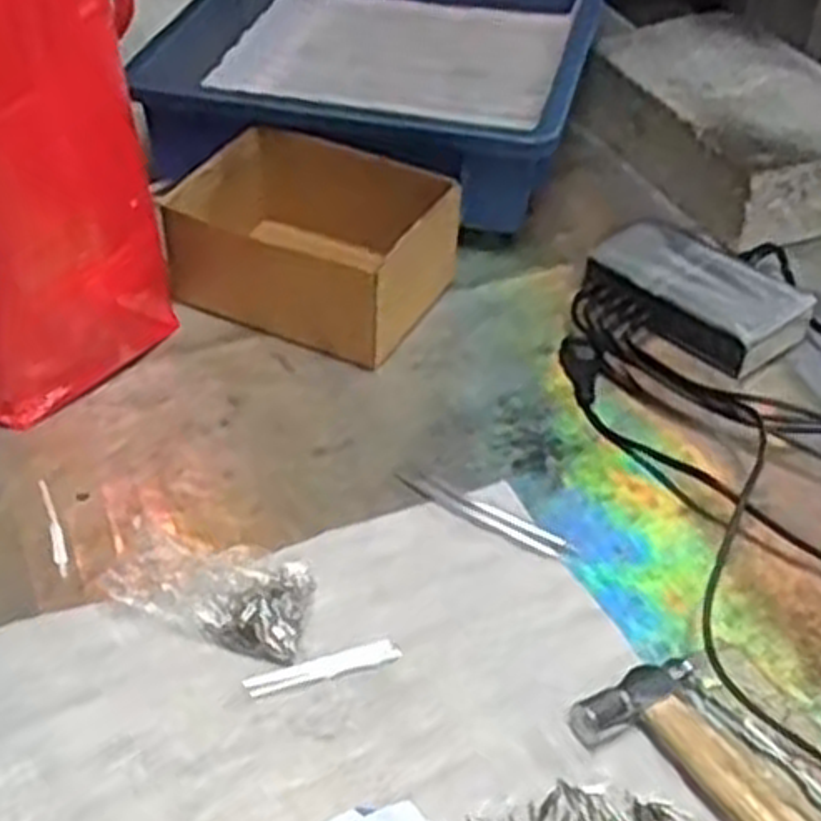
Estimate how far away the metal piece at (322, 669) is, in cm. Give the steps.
Endpoints: (245, 690), (398, 648)
Physical size ≈ 7.5 cm
Apparent size = sqrt((398 - 245)^2 + (690 - 648)^2) = 159 px
Focal length ≈ 1150 px
Distance from the camera = focal length * physical size / apparent size = 1150 * 7.5 / 159 = 54.2 cm
